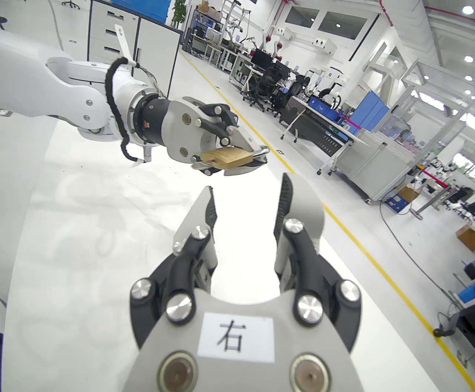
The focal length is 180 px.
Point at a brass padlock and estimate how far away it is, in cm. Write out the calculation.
Location: (225, 158)
Endpoints: (208, 162), (250, 152)
Size in the image = √((250 − 208)² + (162 − 152)²) = 43 px
Physical size ≈ 4.2 cm
Depth = focal length × physical size ÷ size in the image = 180 × 4.2 ÷ 43 = 17.6 cm
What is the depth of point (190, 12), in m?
4.86
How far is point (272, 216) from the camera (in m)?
0.46
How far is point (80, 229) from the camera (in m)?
0.27
